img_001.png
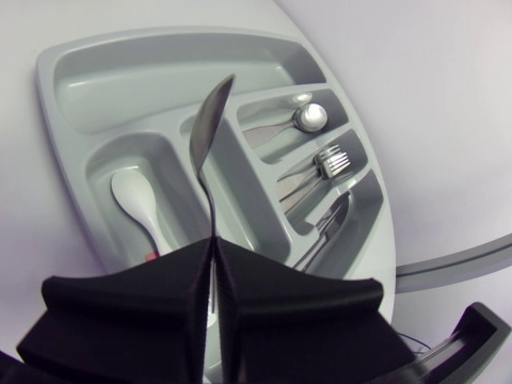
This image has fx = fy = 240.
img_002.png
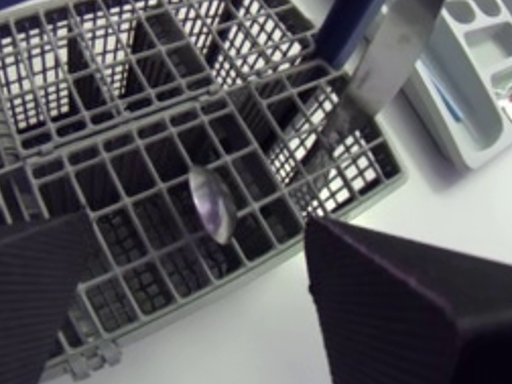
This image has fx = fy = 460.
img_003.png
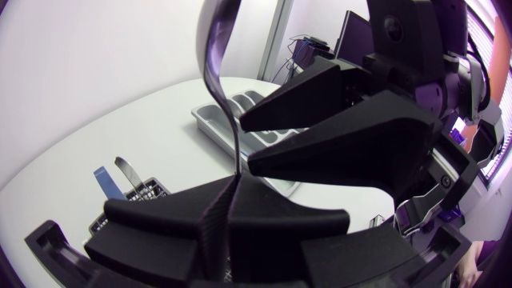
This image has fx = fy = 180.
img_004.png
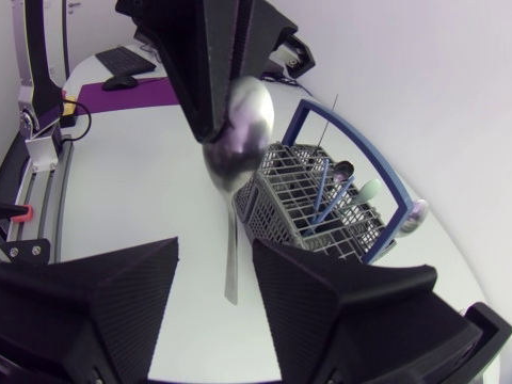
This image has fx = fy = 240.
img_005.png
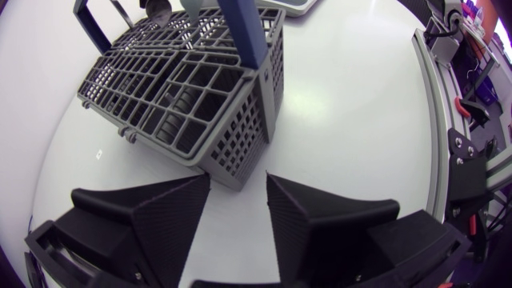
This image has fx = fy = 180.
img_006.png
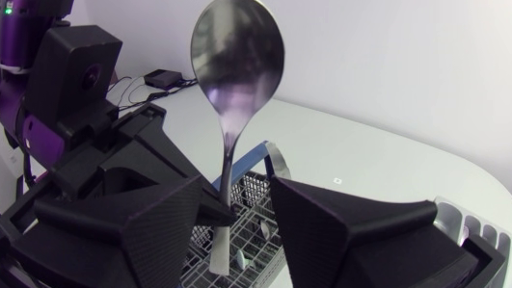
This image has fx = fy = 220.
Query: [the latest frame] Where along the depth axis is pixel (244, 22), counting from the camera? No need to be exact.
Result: It's 8 cm away.
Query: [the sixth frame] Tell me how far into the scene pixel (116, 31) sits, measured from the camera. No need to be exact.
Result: Somewhere near 136 cm.
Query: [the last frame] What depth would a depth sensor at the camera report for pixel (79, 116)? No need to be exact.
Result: Approximately 9 cm.
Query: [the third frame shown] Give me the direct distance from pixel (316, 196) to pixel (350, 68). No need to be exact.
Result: approx 41 cm
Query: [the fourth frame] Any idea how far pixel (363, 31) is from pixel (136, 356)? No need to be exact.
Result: They're about 98 cm apart.
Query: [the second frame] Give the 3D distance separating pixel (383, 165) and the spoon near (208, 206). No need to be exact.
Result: Roughly 10 cm in a straight line.
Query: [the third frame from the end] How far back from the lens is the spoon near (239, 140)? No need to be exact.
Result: It's roughly 7 cm from the lens.
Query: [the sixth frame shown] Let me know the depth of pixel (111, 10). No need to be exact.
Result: It's roughly 124 cm from the lens.
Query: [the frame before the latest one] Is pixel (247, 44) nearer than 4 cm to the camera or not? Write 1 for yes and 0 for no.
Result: 0
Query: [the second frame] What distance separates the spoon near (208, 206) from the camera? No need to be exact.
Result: Maybe 16 cm.
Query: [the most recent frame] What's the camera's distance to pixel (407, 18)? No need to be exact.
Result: I'd say 40 cm.
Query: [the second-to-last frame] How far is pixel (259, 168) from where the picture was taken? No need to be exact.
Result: Maybe 20 cm.
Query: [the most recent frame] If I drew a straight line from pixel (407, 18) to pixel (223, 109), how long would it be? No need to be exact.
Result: The distance is about 59 cm.
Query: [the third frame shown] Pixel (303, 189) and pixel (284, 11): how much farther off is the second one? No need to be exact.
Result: Roughly 26 cm farther from the camera.
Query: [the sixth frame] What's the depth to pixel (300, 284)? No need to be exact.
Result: Roughly 8 cm.
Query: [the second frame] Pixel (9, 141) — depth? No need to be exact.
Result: Somewhere near 16 cm.
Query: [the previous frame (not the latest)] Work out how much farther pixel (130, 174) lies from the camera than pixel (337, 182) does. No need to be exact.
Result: About 5 cm further away.
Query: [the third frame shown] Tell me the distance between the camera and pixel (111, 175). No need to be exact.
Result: It's about 35 cm away.
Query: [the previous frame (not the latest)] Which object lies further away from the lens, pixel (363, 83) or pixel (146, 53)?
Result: Pixel (363, 83) is further.
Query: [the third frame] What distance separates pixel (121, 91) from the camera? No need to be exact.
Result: Roughly 54 cm from the viewpoint.
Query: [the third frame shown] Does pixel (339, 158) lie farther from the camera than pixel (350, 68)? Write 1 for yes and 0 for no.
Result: 0
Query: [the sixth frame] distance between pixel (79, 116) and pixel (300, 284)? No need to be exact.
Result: Somewhere around 14 cm.
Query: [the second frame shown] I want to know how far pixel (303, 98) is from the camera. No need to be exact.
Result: 21 cm or so.
